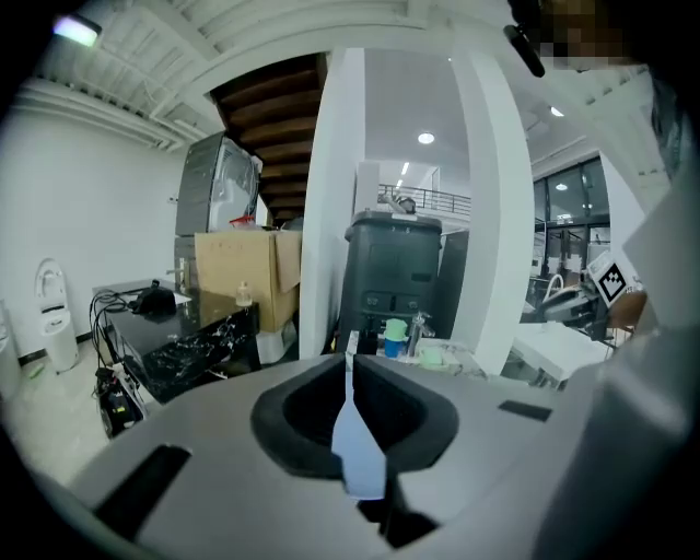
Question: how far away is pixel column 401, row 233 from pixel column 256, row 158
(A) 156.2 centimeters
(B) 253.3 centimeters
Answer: (A) 156.2 centimeters

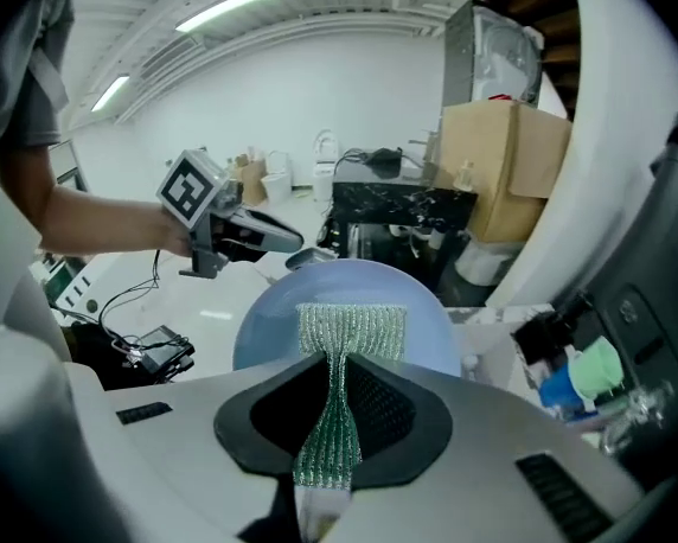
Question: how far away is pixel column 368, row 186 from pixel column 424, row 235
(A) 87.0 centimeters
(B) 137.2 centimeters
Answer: (A) 87.0 centimeters

